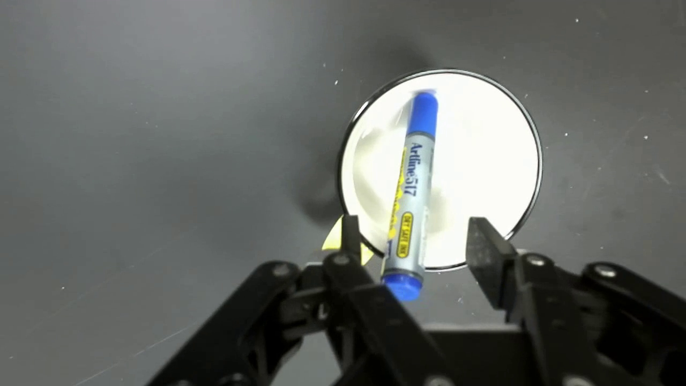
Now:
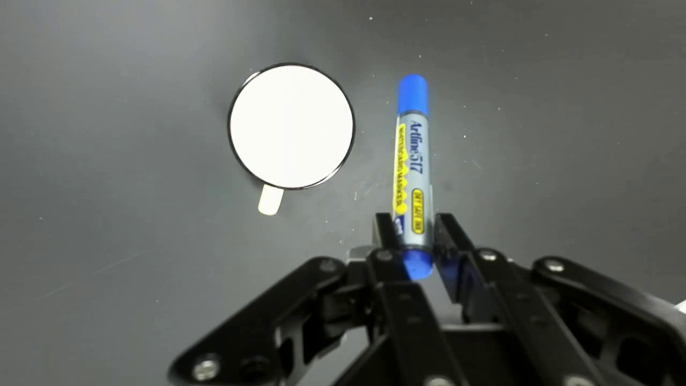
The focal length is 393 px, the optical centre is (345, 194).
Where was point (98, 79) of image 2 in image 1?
[121, 100]
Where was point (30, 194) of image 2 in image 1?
[49, 261]
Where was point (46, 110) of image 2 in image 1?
[59, 148]
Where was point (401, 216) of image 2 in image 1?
moved
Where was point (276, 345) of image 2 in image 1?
on the gripper
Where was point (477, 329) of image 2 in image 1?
on the gripper
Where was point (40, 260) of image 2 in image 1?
[69, 343]
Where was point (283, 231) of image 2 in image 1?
hidden
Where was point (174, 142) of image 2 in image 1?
[227, 180]
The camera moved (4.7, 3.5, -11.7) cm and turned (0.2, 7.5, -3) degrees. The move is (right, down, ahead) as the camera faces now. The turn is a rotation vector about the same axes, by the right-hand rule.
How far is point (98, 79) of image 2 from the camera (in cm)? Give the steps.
Same point in image 1: (121, 100)
Lens distortion: small
With the camera's turn undone = (121, 100) rotated by (-0.2, -7.5, 3) degrees = (53, 79)
Parallax in x = 53 − 98 = -45 px
Pixels from centre = 53 − 345 = -292 px
Depth = (focal length × move right − pixels from centre × move ahead) / parallax = (393 × 4.7 − (-292) × (-11.7)) / (-45) = (1847.1 − 3416.4) / (-45) = -1569.3 / (-45) = 34.9 cm
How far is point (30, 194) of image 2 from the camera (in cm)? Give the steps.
Same point in image 1: (49, 261)
Lens distortion: small
With the camera's turn undone = (49, 261) rotated by (-0.2, -7.5, 3) degrees = (-45, 252)
Parallax in x = -45 − 30 = -75 px
Pixels from centre = -45 − 345 = -390 px
Depth = (focal length × move right − pixels from centre × move ahead) / parallax = (393 × 4.7 − (-390) × (-11.7)) / (-75) = (1847.1 − 4563) / (-75) = -2715.9 / (-75) = 36.2 cm
